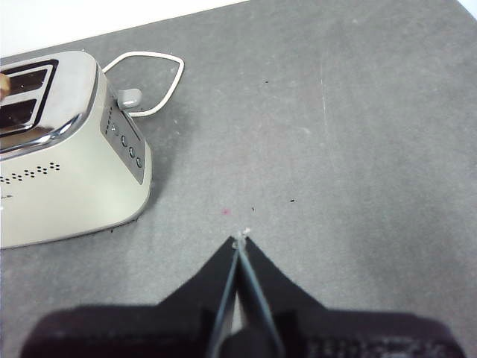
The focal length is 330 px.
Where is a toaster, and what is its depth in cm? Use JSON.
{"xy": [75, 154], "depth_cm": 33.8}
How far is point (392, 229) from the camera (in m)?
0.394
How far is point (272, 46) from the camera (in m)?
0.628
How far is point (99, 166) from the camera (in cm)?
36.5
